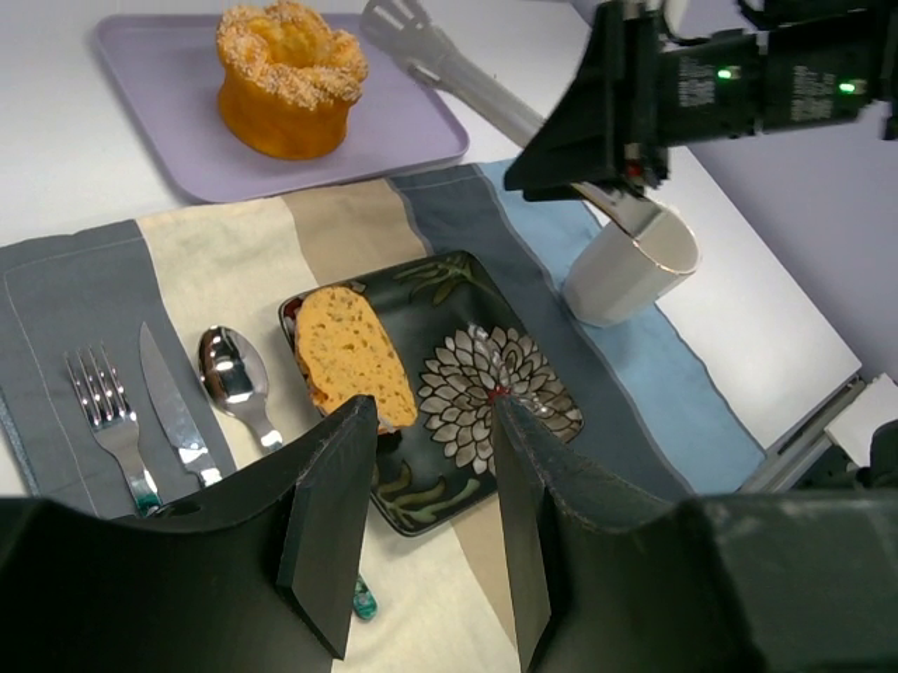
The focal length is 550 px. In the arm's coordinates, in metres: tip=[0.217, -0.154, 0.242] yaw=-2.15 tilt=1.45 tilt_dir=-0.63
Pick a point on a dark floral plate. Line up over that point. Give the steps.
Dark floral plate: at (466, 349)
Going straight down, the gripper lands at: (301, 556)
Offset right in the picture ≈ 0.113 m
Offset up in the picture ≈ 0.169 m
Picture right, in the arm's axes = (cos(yaw), sin(yaw)) = (cos(-2.15), sin(-2.15)) = (-0.547, -0.837)
Picture up, in the arm's axes = (-sin(yaw), cos(yaw)) = (0.837, -0.547)
Move = offset right * picture right + offset up * picture up = 0.113 * (-0.547, -0.837) + 0.169 * (0.837, -0.547) = (0.080, -0.187) m
Target = tip + move = (0.217, -0.154) + (0.080, -0.187) = (0.297, -0.341) m
Distance to move = sqrt(0.080^2 + (-0.187)^2) = 0.203 m
Already lined up (within 0.02 m)? 0.203 >= 0.02, so no
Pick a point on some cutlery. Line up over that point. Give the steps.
Cutlery: at (110, 417)
Going straight down, the gripper lands at: (301, 556)
Offset right in the picture ≈ -0.124 m
Offset up in the picture ≈ 0.071 m
Picture right, in the arm's axes = (cos(yaw), sin(yaw)) = (cos(-2.15), sin(-2.15)) = (-0.547, -0.837)
Picture up, in the arm's axes = (-sin(yaw), cos(yaw)) = (0.837, -0.547)
Move = offset right * picture right + offset up * picture up = -0.124 * (-0.547, -0.837) + 0.071 * (0.837, -0.547) = (0.127, 0.065) m
Target = tip + move = (0.217, -0.154) + (0.127, 0.065) = (0.344, -0.089) m
Distance to move = sqrt(0.127^2 + 0.065^2) = 0.143 m
Already lined up (within 0.02 m)? 0.143 >= 0.02, so no
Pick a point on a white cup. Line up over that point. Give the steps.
White cup: at (622, 274)
Going straight down, the gripper lands at: (301, 556)
Offset right in the picture ≈ 0.226 m
Offset up in the picture ≈ 0.228 m
Picture right, in the arm's axes = (cos(yaw), sin(yaw)) = (cos(-2.15), sin(-2.15)) = (-0.547, -0.837)
Picture up, in the arm's axes = (-sin(yaw), cos(yaw)) = (0.837, -0.547)
Move = offset right * picture right + offset up * picture up = 0.226 * (-0.547, -0.837) + 0.228 * (0.837, -0.547) = (0.067, -0.314) m
Target = tip + move = (0.217, -0.154) + (0.067, -0.314) = (0.284, -0.468) m
Distance to move = sqrt(0.067^2 + (-0.314)^2) = 0.321 m
Already lined up (within 0.02 m)? 0.321 >= 0.02, so no
